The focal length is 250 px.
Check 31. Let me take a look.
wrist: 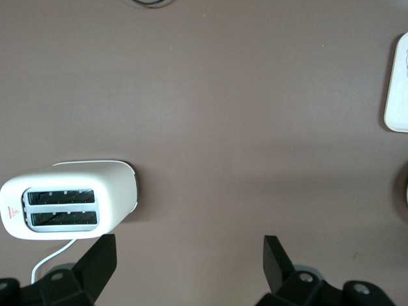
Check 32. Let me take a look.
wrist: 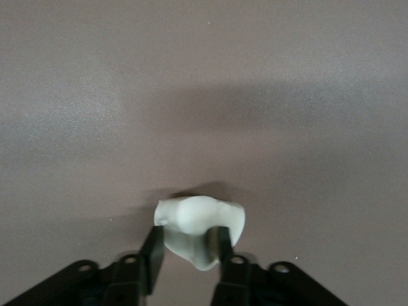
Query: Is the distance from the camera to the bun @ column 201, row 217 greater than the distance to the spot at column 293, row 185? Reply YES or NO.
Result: NO
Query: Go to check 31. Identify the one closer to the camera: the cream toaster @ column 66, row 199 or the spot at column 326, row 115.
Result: cream toaster @ column 66, row 199
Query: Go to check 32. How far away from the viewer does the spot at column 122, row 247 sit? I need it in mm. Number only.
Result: 184
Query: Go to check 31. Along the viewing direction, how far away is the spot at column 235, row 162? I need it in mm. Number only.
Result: 601
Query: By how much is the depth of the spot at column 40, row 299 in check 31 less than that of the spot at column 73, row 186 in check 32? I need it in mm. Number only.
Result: 77
